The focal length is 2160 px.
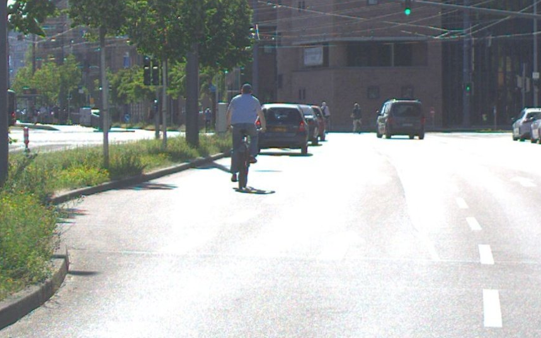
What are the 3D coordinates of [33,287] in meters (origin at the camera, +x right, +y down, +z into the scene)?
(-1.66, 0.83, 15.20)

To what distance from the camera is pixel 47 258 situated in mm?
15981

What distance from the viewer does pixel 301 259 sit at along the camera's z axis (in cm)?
2056

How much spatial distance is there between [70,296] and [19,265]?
1.00m

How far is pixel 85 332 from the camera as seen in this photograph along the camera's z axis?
13.6 m

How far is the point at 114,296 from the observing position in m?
16.2

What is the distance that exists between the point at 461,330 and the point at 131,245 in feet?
25.8

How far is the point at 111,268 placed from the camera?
1892 cm

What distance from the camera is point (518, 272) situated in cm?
1951

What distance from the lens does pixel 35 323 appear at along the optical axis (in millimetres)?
14135

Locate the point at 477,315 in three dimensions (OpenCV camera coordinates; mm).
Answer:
(1465, 1031, 15355)

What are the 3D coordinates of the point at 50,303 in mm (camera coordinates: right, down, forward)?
(-1526, 926, 14961)

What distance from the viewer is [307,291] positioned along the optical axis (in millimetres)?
16613

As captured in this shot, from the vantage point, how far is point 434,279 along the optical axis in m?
18.5
